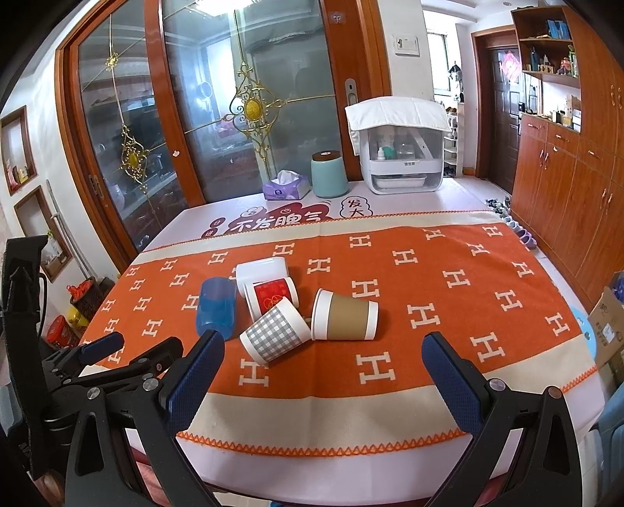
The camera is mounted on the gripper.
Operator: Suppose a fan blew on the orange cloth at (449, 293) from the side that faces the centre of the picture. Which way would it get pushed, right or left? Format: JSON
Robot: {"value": "right"}
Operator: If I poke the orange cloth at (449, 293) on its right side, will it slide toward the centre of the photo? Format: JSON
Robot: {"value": "yes"}
